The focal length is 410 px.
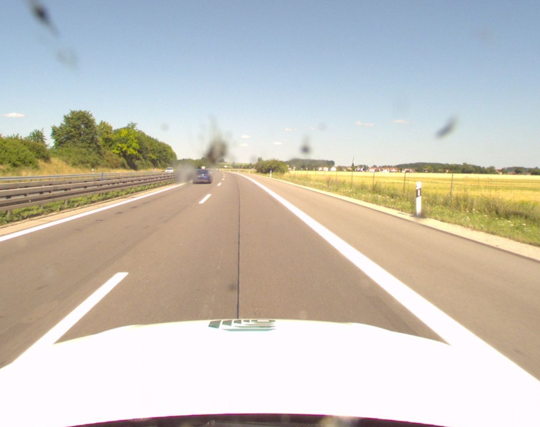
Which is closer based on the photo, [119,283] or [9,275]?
[119,283]

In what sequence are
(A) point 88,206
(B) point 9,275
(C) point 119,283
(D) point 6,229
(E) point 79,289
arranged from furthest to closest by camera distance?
(A) point 88,206
(D) point 6,229
(B) point 9,275
(C) point 119,283
(E) point 79,289

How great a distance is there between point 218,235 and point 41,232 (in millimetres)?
4438

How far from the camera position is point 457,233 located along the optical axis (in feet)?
31.0

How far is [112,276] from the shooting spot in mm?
5689

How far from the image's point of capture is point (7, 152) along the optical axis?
147ft

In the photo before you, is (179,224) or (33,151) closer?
(179,224)

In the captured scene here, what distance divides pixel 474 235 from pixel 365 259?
3625 mm

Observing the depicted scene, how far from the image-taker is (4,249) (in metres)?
7.70

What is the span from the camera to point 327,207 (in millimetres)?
15544

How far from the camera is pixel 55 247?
7.93 meters

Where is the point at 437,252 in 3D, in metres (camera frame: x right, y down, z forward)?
(2.80, 0.62, 7.36)

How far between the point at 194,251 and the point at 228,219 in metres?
4.68

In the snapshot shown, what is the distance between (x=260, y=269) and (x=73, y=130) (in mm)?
75838

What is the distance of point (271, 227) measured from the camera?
1049 cm

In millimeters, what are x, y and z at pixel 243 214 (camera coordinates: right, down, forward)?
(-901, 9, 13131)

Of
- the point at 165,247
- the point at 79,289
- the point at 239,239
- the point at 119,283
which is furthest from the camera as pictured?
the point at 239,239

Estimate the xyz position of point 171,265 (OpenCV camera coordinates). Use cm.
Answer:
(-156, 78, 642)

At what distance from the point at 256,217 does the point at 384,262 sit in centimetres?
619

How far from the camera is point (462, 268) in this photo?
632cm

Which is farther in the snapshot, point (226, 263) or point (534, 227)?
point (534, 227)

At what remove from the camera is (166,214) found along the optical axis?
13543 millimetres

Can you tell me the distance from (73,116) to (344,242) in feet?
250
